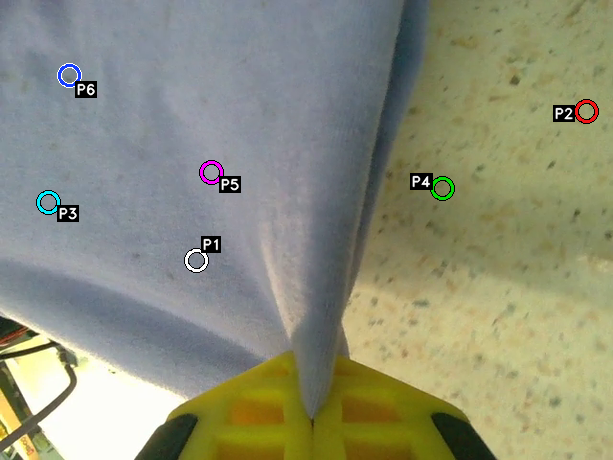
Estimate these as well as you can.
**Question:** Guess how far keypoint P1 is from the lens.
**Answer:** Approx. 136 mm.

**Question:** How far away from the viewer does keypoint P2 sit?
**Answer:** Approx. 82 mm.

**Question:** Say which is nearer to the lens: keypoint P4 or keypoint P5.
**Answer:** Keypoint P4.

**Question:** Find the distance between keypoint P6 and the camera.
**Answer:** Approx. 142 mm.

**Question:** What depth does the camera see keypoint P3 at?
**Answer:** Approx. 157 mm.

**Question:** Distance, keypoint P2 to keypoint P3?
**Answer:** Approx. 188 mm.

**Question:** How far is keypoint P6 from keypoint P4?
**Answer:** Approx. 143 mm.

